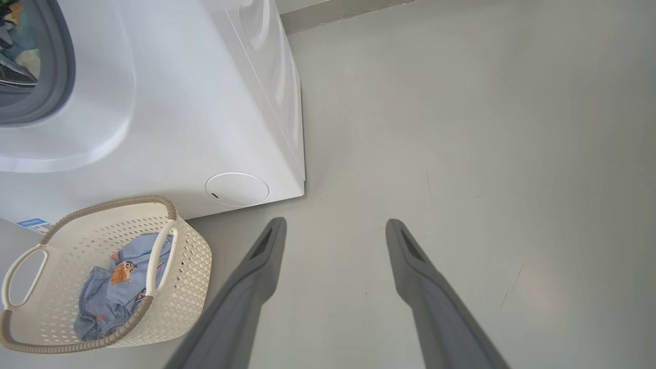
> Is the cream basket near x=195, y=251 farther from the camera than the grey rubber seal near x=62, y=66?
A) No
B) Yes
B
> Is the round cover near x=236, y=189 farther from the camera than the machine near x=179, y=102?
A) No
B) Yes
B
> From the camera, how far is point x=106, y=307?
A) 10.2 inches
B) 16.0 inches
B
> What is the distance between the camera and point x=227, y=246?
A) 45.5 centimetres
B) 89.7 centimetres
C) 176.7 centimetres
A
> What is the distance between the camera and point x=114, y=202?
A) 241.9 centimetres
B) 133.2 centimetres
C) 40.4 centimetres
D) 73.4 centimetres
C
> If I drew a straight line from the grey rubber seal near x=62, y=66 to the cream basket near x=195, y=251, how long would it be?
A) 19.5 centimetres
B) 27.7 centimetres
B
